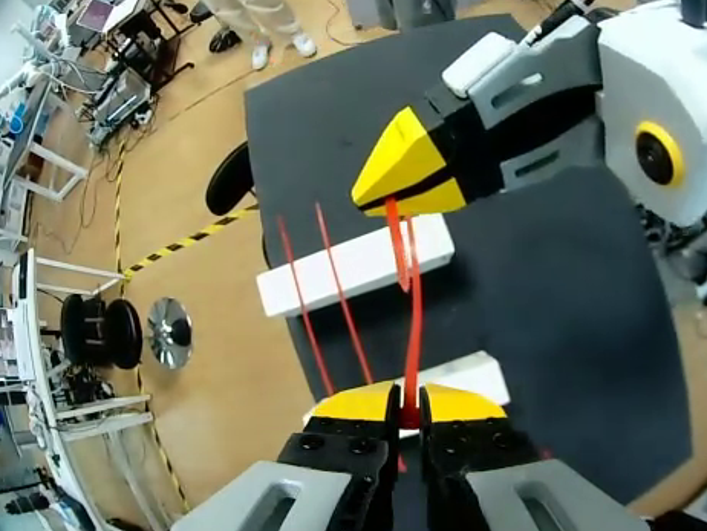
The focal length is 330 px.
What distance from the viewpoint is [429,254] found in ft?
1.362

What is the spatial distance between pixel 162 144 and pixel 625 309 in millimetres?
2369

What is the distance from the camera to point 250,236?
1.492 meters

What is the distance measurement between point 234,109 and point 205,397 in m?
1.558

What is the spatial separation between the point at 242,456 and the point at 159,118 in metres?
2.147

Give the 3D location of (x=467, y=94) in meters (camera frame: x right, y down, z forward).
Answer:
(0.041, -0.066, 0.106)

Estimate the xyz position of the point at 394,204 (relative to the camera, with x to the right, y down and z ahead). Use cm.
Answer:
(1.8, -2.8, 14.5)

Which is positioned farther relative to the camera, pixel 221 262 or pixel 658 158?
pixel 221 262

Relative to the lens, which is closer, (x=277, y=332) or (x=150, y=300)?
(x=277, y=332)

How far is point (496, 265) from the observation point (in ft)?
1.637

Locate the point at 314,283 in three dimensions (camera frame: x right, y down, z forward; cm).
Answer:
(-5.4, 2.5, 44.6)

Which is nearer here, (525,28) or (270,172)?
(270,172)

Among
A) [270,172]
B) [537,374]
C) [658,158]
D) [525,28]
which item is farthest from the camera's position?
[525,28]

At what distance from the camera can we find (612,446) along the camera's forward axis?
1.286 feet

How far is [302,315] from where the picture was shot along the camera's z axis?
22.01 inches

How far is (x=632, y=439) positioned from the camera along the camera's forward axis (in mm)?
380

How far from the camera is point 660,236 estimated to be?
87.8 cm

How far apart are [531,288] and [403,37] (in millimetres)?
611

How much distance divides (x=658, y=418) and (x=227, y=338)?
5.287 feet

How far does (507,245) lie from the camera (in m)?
0.499

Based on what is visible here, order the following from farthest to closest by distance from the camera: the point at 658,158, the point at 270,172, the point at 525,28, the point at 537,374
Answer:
the point at 525,28 → the point at 270,172 → the point at 537,374 → the point at 658,158

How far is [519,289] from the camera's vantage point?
0.485m

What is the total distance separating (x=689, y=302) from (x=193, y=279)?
8.213ft
